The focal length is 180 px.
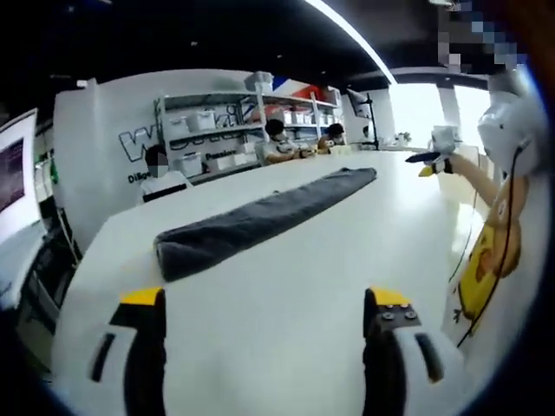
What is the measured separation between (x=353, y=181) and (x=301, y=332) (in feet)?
1.691

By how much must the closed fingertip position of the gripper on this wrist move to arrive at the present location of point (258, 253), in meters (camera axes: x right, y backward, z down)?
(-0.021, -0.159, 0.021)

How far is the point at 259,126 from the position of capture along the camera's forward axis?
9.050 ft

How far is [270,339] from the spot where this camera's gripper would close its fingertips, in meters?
0.069

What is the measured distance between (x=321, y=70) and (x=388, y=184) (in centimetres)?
481.4

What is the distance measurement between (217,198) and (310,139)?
3.934 meters

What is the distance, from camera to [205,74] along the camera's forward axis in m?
2.413

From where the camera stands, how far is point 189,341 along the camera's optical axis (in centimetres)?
13.2

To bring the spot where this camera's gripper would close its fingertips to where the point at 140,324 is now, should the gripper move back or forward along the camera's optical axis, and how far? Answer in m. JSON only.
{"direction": "back", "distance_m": 0.069}

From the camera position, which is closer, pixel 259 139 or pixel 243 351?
pixel 243 351

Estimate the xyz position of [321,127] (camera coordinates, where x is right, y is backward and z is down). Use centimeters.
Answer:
(118.3, -414.3, -199.0)

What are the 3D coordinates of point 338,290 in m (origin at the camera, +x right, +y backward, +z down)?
(0.072, -0.180, 0.092)

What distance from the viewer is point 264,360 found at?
4.50 inches

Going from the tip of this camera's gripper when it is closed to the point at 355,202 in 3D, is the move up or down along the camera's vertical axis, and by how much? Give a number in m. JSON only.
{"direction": "up", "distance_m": 0.065}

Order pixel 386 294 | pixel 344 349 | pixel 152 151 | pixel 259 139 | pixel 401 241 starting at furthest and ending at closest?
pixel 259 139, pixel 152 151, pixel 401 241, pixel 344 349, pixel 386 294

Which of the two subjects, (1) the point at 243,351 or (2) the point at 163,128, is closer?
(1) the point at 243,351

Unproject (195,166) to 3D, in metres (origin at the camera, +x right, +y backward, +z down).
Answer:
(-0.998, -2.160, -0.527)

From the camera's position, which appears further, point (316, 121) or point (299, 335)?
point (316, 121)

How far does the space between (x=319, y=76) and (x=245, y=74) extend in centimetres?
226.7

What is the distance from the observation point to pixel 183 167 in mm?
2068

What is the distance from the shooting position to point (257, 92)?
101.41 inches

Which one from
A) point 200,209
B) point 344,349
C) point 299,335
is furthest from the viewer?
point 200,209

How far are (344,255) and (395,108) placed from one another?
20.854ft

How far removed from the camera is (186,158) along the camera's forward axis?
206.4cm

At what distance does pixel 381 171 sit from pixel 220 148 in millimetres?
2503

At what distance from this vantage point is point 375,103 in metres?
4.642

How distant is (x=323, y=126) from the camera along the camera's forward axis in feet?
13.892
